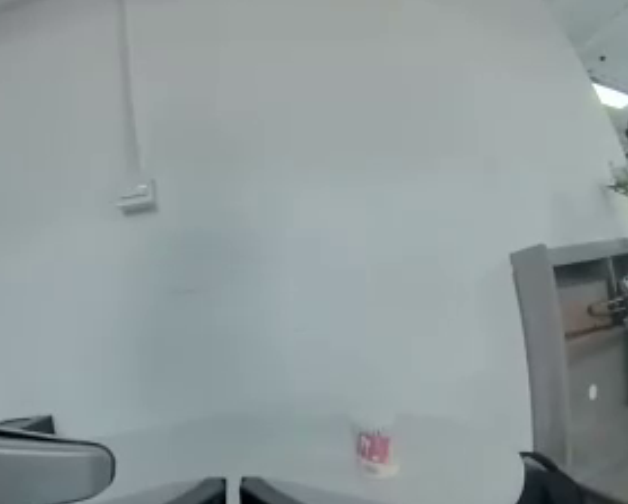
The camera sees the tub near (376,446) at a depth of 348 mm.
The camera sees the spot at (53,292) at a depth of 657 mm.
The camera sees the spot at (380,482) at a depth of 344 mm.
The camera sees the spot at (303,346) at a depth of 782 mm.
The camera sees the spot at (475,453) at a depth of 389 mm.
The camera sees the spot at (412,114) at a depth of 1038 mm.
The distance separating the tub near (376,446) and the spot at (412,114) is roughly 957 mm.
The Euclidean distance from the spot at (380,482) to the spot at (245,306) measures 509 mm.
